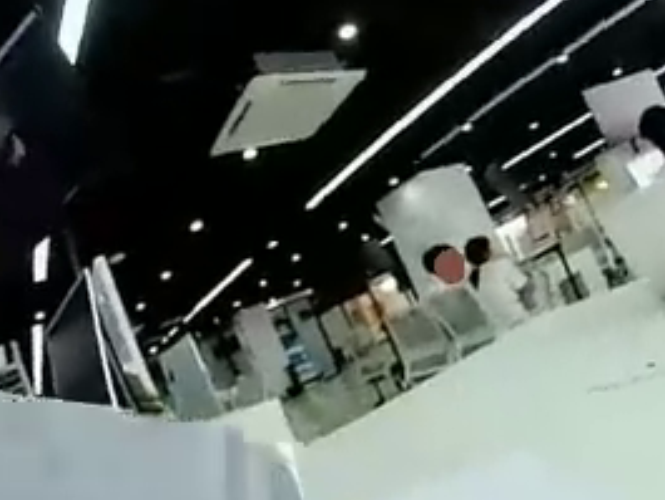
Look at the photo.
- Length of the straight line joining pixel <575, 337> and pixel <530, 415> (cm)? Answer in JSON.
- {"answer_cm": 29.9}
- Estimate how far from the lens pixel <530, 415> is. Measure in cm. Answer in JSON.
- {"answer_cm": 42.8}
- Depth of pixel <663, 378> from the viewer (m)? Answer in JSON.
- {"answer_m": 0.346}
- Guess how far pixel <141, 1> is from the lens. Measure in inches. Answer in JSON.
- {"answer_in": 99.4}
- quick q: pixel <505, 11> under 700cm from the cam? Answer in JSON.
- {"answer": true}
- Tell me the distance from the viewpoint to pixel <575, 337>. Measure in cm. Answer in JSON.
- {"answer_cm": 67.7}
